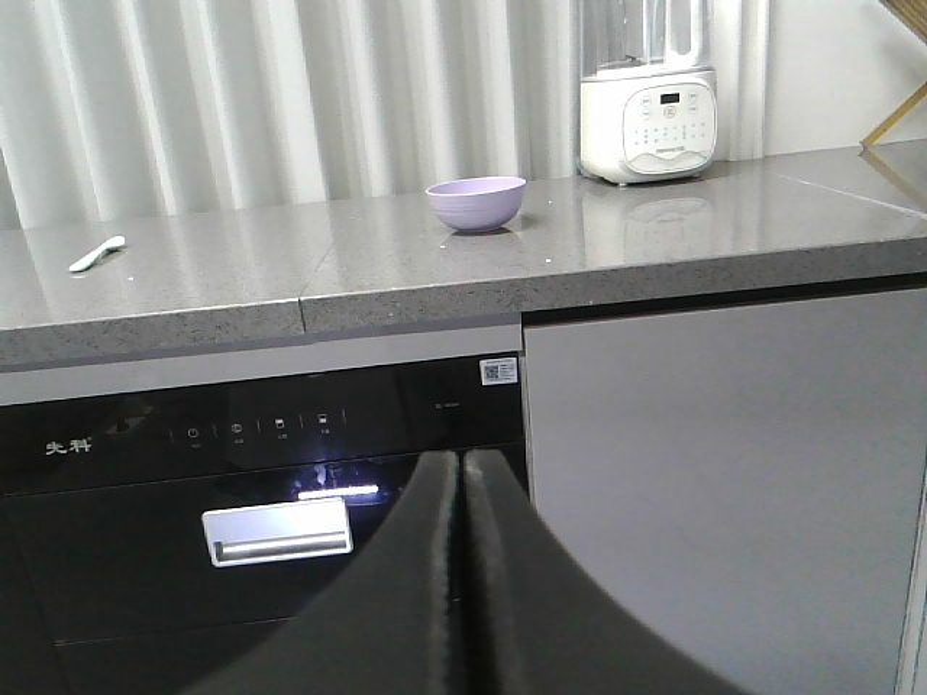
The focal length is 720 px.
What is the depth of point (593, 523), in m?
0.867
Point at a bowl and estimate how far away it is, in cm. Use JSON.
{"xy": [481, 203], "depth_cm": 91.2}
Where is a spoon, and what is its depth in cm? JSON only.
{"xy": [113, 242], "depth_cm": 107.0}
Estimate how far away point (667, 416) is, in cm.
81.9
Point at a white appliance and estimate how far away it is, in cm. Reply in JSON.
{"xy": [648, 104], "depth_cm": 111.0}
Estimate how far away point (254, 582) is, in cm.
87.7
